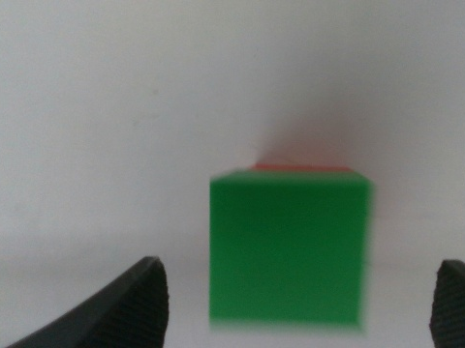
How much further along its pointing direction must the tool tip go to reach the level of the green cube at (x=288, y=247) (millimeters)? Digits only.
14
